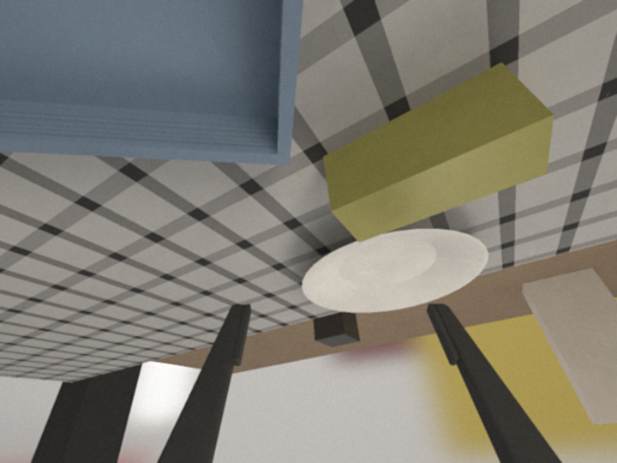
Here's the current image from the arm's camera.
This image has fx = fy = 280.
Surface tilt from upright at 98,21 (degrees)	90 deg
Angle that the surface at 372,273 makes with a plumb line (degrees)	90 deg
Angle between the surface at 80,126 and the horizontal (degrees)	90 deg
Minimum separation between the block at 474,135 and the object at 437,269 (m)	0.026 meters
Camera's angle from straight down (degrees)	55 deg
